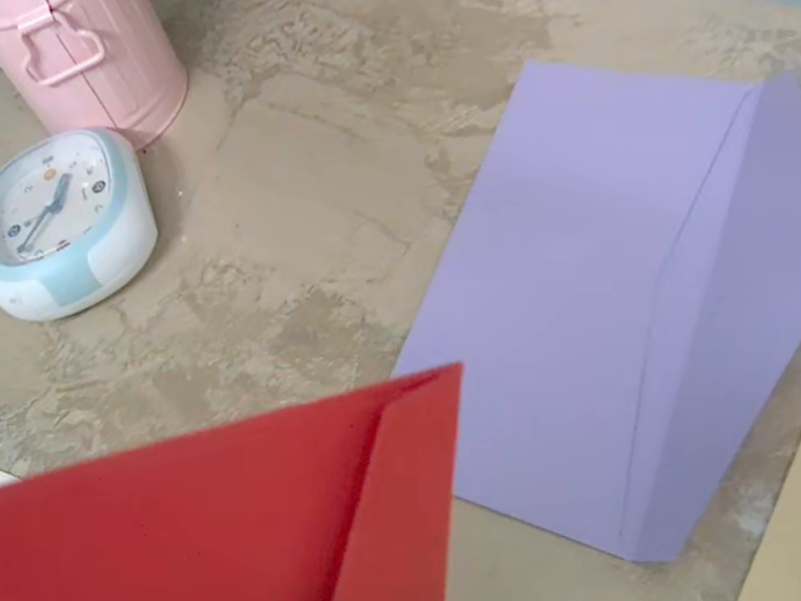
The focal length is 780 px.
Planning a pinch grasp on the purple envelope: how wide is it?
Close to 0.147 m.

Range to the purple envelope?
0.339 m.

